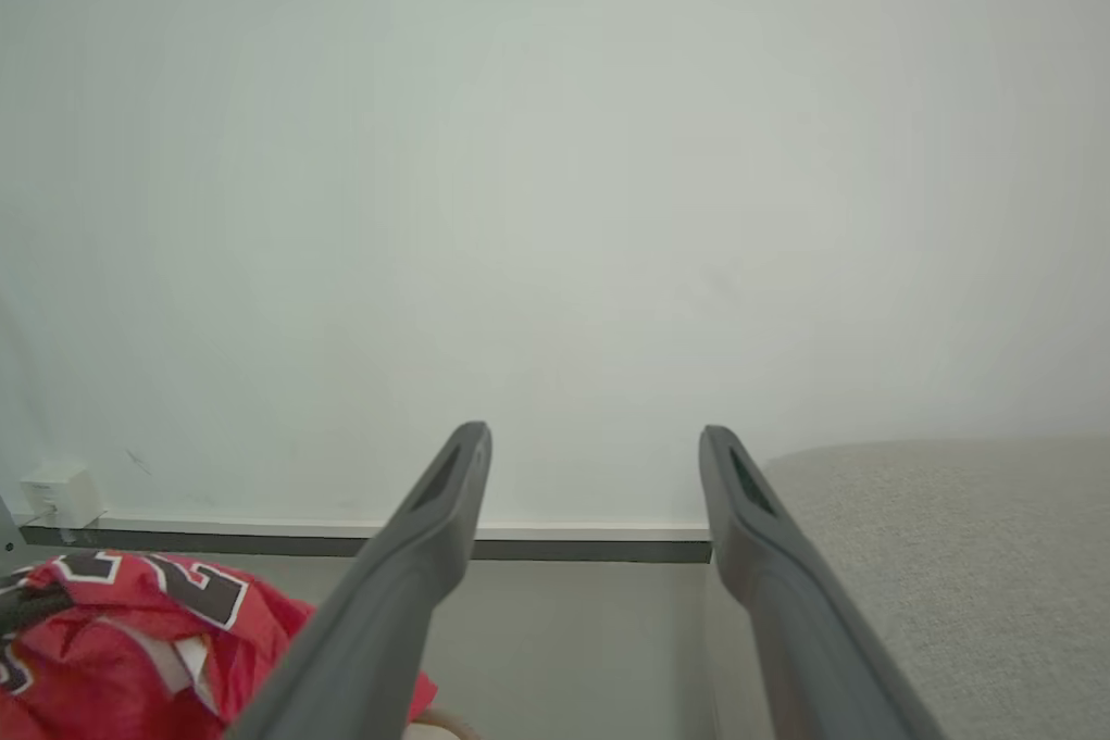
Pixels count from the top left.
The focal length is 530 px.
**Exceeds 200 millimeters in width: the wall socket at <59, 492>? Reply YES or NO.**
NO

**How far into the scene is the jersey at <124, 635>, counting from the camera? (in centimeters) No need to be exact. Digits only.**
23

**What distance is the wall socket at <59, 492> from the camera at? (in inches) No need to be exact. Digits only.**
32

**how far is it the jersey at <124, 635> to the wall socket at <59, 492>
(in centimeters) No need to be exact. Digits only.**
87

